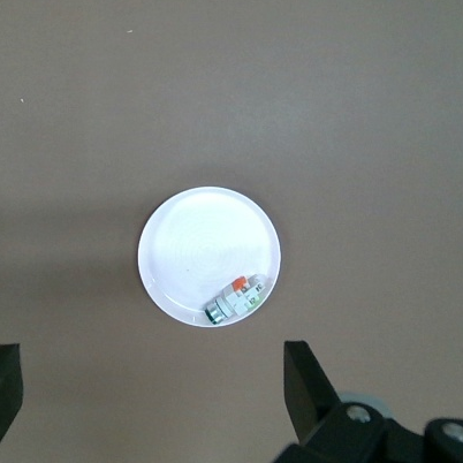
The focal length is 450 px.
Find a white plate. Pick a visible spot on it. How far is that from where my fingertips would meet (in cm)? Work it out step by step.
Where the fingertips would meet: at (152, 350), depth ≈ 16.4 cm
White plate: at (209, 237), depth ≈ 58.8 cm
Forward = object depth - fingertip depth = 58.8 - 16.4 = 42.4 cm
Right of the fingertips ≈ 4.6 cm
Down from the fingertips ≈ 0.5 cm
Straight-line distance = sqrt(forward^2 + right^2 + down^2) = sqrt(42.4^2 + 4.6^2 + 0.5^2) = 42.7 cm
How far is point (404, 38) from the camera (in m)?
0.571
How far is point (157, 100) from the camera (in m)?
0.581
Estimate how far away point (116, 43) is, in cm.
57.7
